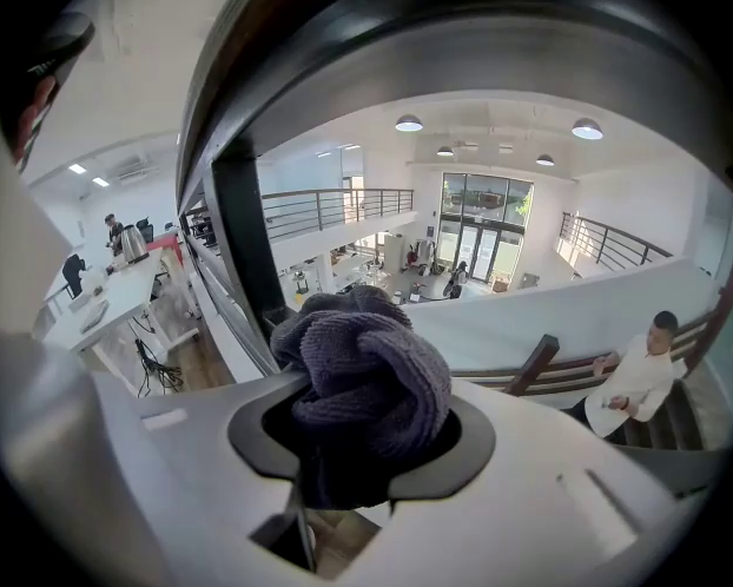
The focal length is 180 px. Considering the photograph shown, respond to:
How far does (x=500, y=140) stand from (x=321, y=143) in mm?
4805

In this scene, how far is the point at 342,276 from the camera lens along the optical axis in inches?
165.77

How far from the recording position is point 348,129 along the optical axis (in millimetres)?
2775

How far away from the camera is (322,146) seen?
3.778 meters

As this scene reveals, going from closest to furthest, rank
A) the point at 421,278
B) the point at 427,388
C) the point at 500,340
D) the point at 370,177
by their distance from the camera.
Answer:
the point at 427,388
the point at 500,340
the point at 370,177
the point at 421,278

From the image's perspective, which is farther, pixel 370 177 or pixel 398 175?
pixel 398 175

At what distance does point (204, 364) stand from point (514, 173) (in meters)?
6.947

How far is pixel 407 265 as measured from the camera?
709.8cm

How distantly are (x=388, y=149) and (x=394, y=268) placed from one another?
443.1 centimetres

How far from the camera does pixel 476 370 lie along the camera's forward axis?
58.88 inches

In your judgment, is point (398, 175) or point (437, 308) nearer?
point (437, 308)

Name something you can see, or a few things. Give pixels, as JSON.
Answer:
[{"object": "bunched cloth", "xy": [368, 367]}]

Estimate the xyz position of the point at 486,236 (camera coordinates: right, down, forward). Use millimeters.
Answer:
(4046, -1896, 5211)

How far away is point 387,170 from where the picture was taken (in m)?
4.338

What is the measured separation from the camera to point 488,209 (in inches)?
187.04

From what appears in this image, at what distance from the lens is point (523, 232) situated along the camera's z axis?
437.2 cm

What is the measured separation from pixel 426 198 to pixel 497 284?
12.887 feet

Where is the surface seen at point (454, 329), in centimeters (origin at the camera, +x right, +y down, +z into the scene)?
(77.3, 32.1, 147.6)
